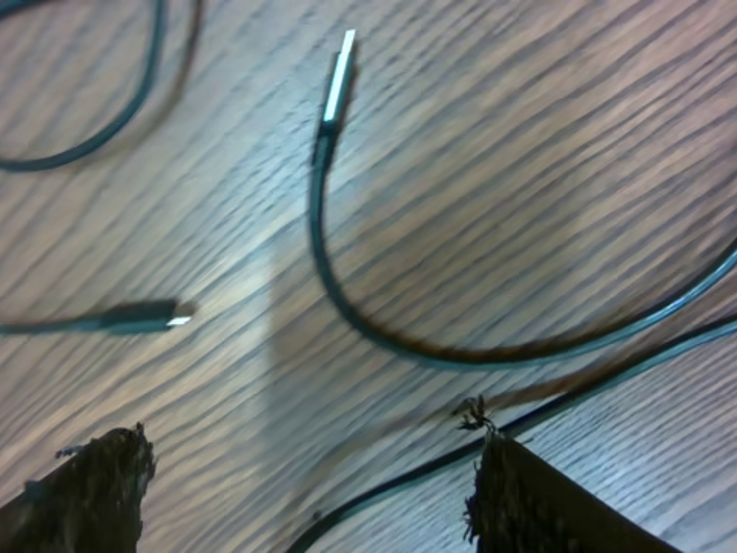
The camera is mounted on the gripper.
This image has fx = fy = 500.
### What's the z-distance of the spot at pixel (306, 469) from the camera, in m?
0.185 meters.

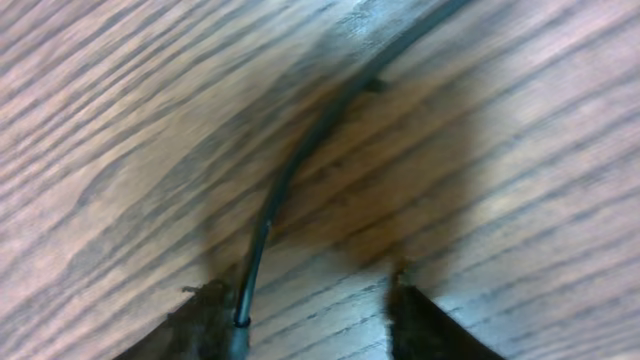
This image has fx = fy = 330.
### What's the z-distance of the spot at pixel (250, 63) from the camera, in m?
0.086 meters.

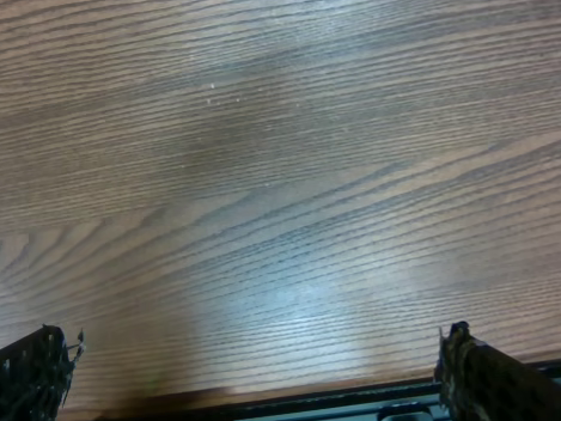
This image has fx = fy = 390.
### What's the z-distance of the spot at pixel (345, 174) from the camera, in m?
0.289 meters.

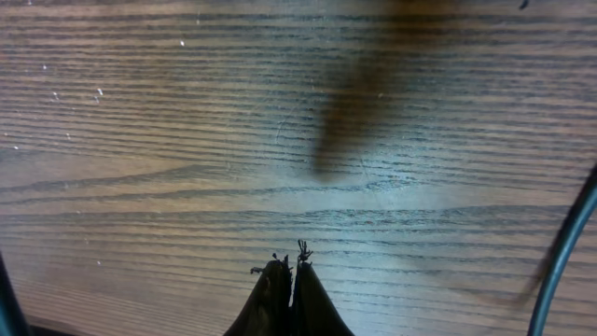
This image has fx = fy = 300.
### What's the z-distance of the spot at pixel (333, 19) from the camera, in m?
0.081 meters.

